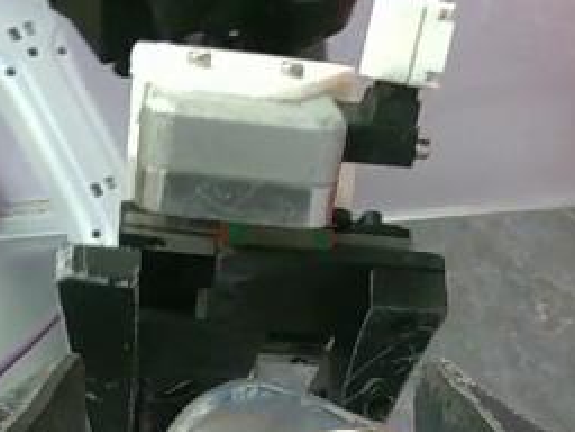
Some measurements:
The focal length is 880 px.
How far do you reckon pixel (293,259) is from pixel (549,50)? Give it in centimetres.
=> 62.1cm
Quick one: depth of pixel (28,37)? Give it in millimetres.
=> 527mm
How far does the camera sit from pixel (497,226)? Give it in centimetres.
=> 79.4cm
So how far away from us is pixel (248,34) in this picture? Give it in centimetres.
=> 25.9cm
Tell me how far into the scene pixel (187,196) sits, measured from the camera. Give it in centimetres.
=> 18.0cm
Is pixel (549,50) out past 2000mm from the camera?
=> no
